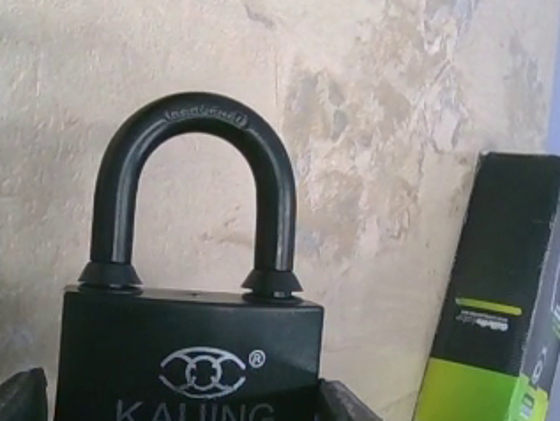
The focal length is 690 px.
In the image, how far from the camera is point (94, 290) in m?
0.129

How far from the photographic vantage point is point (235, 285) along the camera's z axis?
0.837ft

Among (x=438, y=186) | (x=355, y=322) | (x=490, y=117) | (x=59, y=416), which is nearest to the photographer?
(x=59, y=416)

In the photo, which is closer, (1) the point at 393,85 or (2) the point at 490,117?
(1) the point at 393,85

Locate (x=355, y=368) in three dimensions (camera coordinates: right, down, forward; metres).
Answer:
(0.038, 0.080, 0.347)

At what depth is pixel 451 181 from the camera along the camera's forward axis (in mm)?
427

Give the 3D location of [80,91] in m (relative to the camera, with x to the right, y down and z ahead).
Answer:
(-0.055, -0.032, 0.188)

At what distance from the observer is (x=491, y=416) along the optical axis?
39.8cm

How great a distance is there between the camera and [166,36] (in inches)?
8.46

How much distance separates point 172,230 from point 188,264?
0.047ft

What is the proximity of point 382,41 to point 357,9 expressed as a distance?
0.091ft

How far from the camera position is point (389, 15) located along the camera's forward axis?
337 mm

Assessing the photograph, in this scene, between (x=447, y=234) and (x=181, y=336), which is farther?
(x=447, y=234)

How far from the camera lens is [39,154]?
0.585 feet

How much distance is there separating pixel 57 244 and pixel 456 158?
298mm

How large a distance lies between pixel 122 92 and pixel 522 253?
0.984ft

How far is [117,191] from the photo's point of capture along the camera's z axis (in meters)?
0.136
